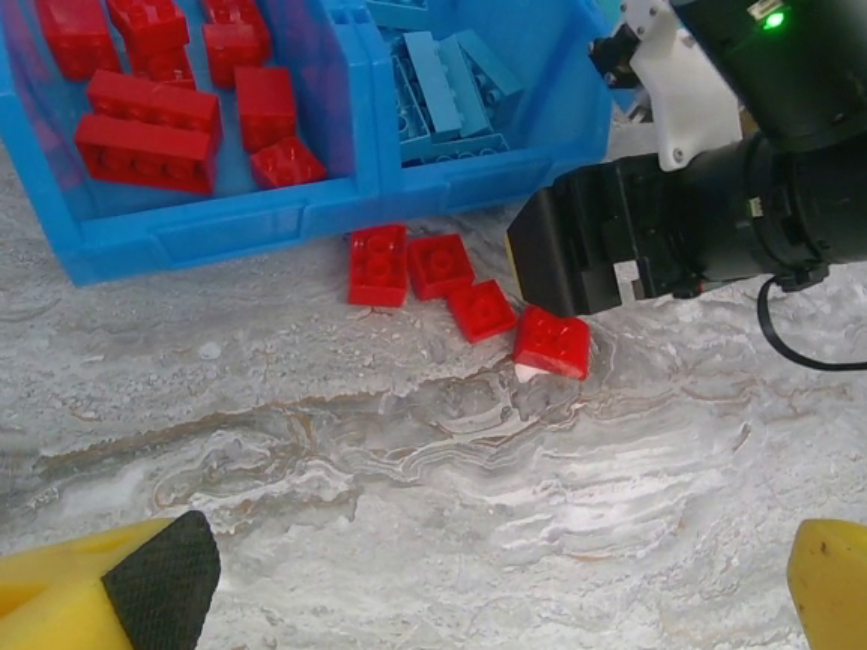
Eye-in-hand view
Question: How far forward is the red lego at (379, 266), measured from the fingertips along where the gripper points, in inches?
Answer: Around 9.8 inches.

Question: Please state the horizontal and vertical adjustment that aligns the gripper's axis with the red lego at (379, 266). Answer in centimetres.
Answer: 6.6 centimetres to the left; 4.0 centimetres down.

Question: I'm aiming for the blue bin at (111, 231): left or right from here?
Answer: Left.

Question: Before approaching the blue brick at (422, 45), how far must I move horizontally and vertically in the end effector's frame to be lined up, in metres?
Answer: 0.045 metres to the left; 0.075 metres up.

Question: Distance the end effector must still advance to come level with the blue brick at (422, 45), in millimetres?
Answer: Around 332 millimetres.

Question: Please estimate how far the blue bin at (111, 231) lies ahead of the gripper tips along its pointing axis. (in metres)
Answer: Around 0.190 metres.

